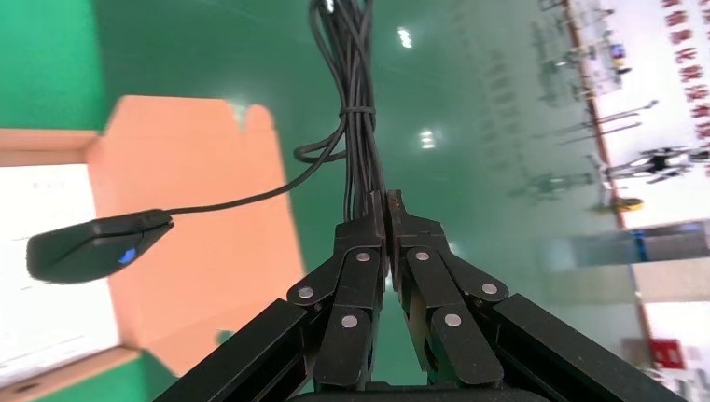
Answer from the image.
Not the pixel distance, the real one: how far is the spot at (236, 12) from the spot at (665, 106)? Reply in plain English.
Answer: Around 143.9 in.
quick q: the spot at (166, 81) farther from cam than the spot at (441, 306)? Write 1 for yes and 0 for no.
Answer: 1
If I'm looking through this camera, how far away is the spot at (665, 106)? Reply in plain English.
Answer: 125.1 in or so.
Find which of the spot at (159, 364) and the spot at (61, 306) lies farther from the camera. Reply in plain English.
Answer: That's the spot at (159, 364).
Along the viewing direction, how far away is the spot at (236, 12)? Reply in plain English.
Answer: 29.2 in from the camera.
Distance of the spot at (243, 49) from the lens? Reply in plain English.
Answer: Looks like 28.9 in.
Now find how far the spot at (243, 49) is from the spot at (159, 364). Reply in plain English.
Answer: They're about 20.9 in apart.
